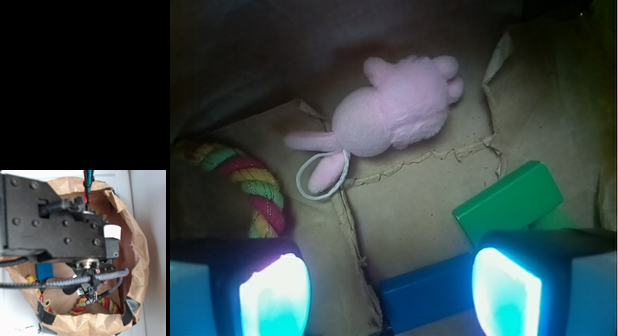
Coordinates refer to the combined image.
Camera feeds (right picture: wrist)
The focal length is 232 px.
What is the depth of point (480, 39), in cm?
14.5
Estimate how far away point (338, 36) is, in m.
0.127
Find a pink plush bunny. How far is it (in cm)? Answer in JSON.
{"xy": [394, 111], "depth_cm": 11.6}
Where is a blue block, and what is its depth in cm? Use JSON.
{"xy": [429, 294], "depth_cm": 13.8}
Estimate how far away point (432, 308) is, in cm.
13.7
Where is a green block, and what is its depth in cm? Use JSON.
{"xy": [506, 203], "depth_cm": 13.6}
